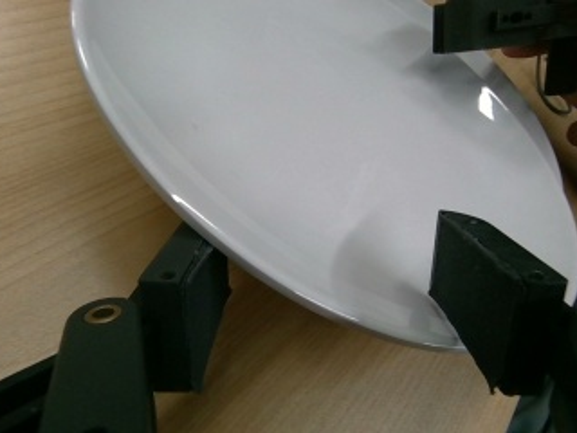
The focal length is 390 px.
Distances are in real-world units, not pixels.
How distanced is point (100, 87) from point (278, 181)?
5.6cm

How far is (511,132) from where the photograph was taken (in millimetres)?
208

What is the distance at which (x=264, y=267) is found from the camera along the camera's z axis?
0.08m

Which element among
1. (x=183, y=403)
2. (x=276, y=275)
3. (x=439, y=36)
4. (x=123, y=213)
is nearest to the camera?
(x=276, y=275)

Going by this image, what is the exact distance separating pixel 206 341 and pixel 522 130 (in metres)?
0.21

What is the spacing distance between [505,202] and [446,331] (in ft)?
0.36

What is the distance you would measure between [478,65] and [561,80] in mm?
45

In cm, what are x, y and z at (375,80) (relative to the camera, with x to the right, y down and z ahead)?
(4.5, -7.1, 20.1)

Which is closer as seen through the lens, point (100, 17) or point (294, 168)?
point (100, 17)

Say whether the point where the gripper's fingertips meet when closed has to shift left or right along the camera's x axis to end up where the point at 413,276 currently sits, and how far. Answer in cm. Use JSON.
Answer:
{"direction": "right", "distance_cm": 2.7}

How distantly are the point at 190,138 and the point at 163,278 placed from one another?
53 millimetres

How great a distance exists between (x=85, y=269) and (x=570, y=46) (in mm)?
237

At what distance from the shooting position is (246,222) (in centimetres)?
9.6

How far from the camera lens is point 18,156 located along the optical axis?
0.12 meters

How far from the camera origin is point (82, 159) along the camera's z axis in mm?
132

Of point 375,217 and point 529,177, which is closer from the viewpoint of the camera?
point 375,217

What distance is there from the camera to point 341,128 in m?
0.17

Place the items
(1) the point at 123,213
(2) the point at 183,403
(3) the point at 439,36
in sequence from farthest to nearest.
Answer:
(3) the point at 439,36, (1) the point at 123,213, (2) the point at 183,403

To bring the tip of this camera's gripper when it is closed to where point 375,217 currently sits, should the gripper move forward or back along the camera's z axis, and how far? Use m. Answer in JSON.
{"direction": "forward", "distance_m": 0.028}

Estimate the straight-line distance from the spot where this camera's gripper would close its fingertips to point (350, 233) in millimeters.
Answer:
14

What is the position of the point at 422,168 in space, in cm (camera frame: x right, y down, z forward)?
(6.1, -2.2, 17.7)

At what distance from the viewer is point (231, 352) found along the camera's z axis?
11.8 centimetres

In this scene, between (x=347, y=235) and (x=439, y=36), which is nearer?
(x=347, y=235)

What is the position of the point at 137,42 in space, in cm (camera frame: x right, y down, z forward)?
(-4.4, -5.1, 11.5)

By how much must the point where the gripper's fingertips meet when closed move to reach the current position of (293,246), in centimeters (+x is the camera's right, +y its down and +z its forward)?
(-1.1, 0.0, -1.3)

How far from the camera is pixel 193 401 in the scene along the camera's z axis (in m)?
0.11

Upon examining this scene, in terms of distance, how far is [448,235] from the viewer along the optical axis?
92 millimetres
